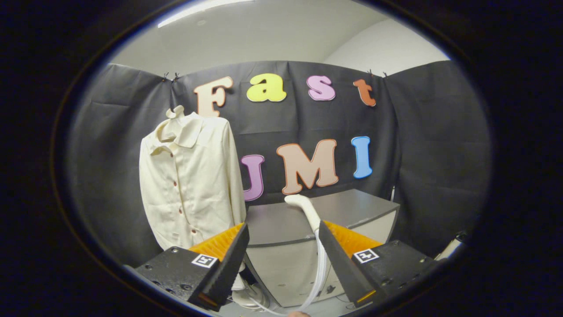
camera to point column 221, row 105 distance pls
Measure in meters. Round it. ~0.73 meters
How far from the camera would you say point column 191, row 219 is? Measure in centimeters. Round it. ~34 centimeters
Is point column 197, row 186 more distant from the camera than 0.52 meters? no
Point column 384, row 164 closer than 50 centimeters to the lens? no
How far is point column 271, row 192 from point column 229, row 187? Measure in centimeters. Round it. ~43 centimeters
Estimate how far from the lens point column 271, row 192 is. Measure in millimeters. ~807 millimeters
